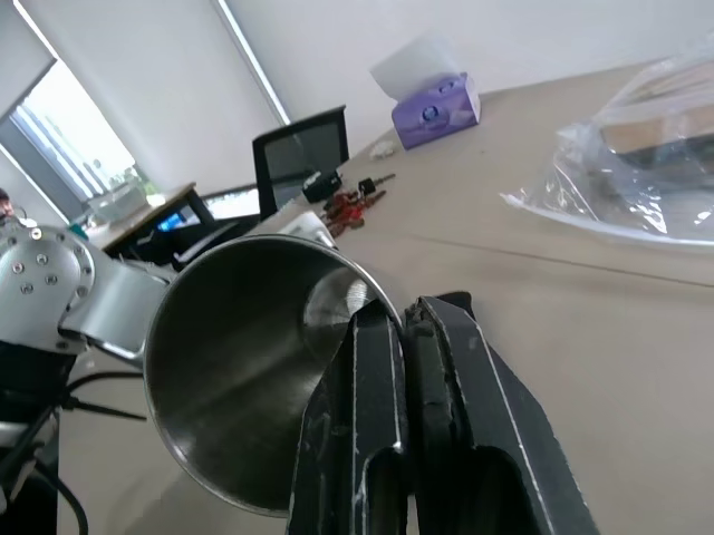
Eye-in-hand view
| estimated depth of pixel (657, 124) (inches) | 13 |
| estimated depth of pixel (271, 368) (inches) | 5 |
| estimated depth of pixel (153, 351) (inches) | 4 |
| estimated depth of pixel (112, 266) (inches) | 9 |
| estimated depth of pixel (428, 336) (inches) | 3 |
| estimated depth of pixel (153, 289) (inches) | 10 |
